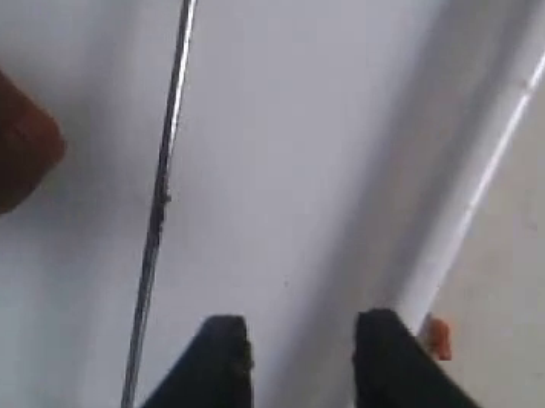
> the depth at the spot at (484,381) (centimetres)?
~16.2 cm
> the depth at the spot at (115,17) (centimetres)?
~13.9 cm
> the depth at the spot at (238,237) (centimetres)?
~15.2 cm
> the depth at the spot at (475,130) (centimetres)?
~13.7 cm
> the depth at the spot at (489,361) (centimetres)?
~16.1 cm
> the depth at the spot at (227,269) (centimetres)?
~15.4 cm
